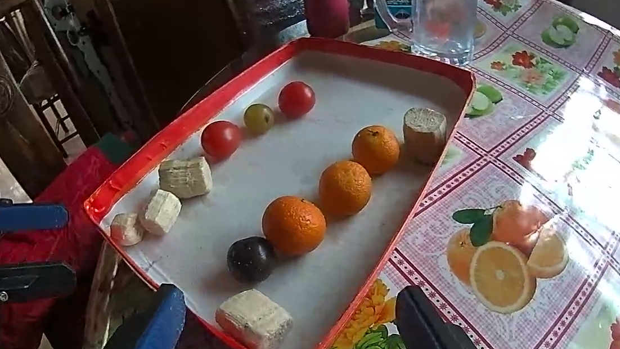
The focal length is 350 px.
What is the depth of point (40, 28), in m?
0.55
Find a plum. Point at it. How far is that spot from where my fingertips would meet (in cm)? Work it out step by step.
Where the fingertips would meet: pixel (290, 293), depth: about 12.9 cm
Plum: pixel (251, 258), depth: about 19.3 cm
Forward = object depth - fingertip depth = 19.3 - 12.9 = 6.4 cm
Right of the fingertips: about -2.1 cm
Down from the fingertips: about -0.2 cm
Distance = sqrt(forward^2 + right^2 + down^2) = sqrt(6.4^2 + (-2.1)^2 + (-0.2)^2) = 6.7 cm
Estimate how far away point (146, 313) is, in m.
0.09
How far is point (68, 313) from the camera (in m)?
0.48
